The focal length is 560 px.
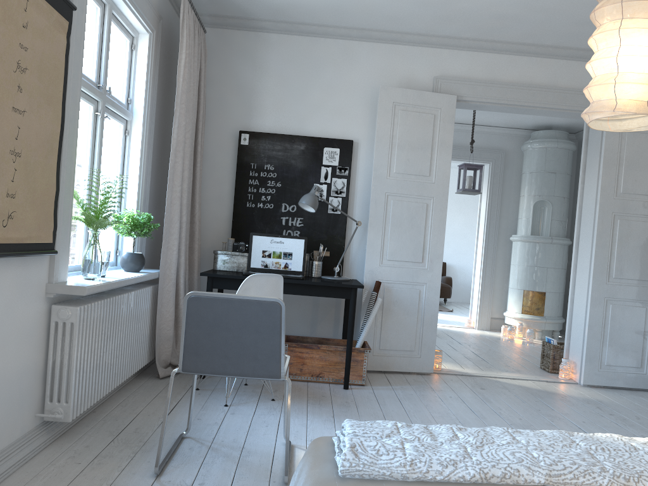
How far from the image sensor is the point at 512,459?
1226 millimetres

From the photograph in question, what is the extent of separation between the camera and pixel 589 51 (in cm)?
467

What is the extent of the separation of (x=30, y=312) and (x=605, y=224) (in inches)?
170

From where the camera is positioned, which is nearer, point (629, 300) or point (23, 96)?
point (23, 96)

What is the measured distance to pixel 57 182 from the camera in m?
2.53

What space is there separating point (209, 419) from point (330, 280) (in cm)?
147

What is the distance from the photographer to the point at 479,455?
1.24m

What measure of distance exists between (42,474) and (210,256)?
8.47 feet

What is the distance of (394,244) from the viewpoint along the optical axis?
461 centimetres

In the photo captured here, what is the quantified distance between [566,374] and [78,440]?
13.0 ft

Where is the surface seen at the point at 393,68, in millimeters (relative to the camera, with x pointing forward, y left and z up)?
(4722, -589, 1559)

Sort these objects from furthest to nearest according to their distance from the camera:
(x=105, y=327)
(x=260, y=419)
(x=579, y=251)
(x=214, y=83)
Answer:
(x=579, y=251), (x=214, y=83), (x=260, y=419), (x=105, y=327)

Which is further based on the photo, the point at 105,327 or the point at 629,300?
the point at 629,300

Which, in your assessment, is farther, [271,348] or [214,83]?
[214,83]

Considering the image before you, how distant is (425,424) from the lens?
11.1 feet

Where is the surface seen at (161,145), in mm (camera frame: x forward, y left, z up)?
(4286, 1245, 826)

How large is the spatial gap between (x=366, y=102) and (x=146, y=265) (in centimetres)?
223

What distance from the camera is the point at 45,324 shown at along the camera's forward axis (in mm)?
2605

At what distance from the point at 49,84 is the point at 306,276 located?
248cm

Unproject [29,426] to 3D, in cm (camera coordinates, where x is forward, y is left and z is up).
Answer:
(252, 132, -78)

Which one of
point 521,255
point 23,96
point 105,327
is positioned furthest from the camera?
point 521,255

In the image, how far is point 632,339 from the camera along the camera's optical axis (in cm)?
474

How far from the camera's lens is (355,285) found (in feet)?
13.0
